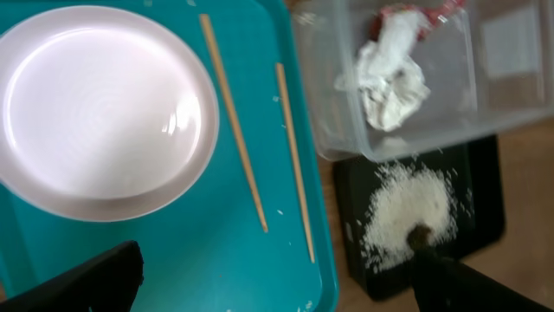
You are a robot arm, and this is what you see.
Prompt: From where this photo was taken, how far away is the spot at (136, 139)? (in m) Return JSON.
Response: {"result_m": 0.27}

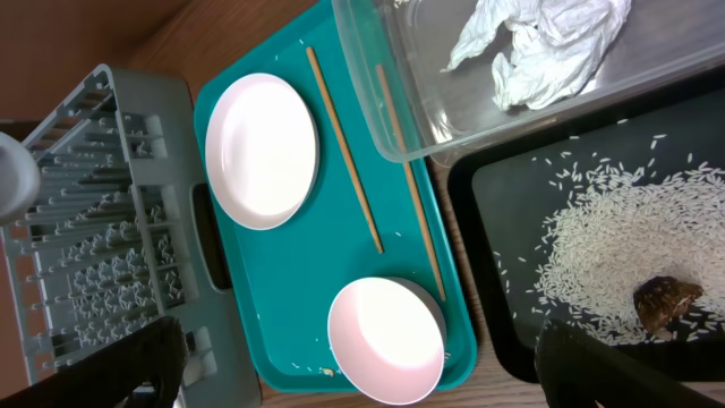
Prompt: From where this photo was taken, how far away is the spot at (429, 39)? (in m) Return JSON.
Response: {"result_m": 0.34}

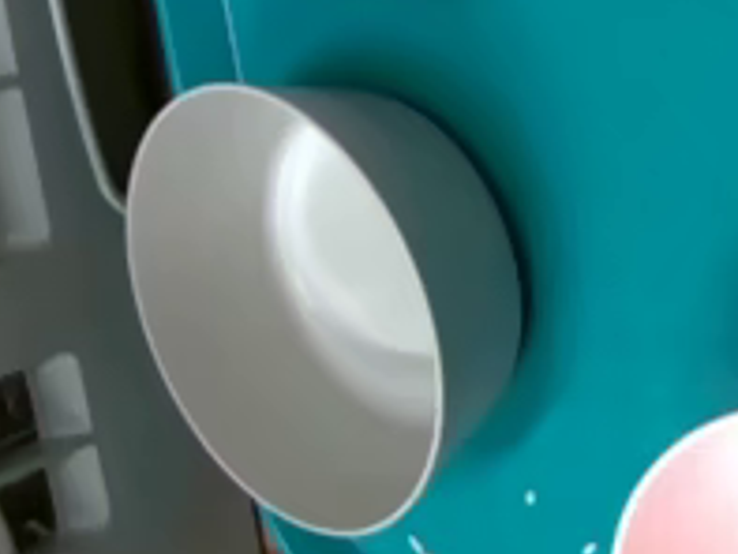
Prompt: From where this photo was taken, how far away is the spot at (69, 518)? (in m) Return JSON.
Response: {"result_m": 0.40}

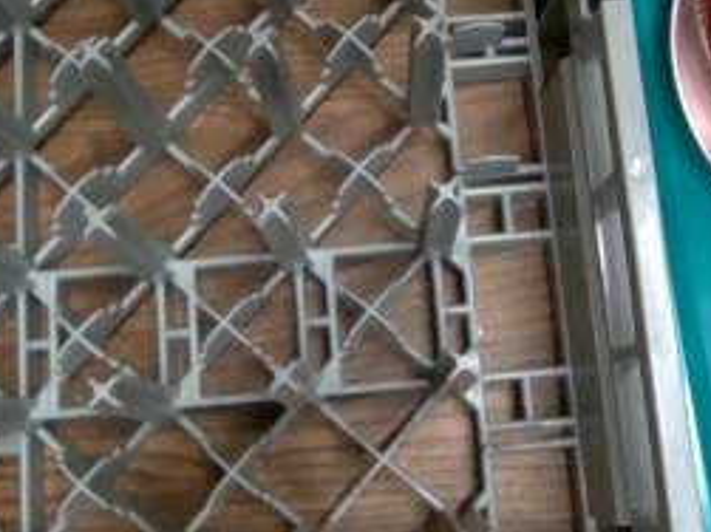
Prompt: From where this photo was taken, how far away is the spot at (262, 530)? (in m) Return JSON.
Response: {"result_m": 0.34}

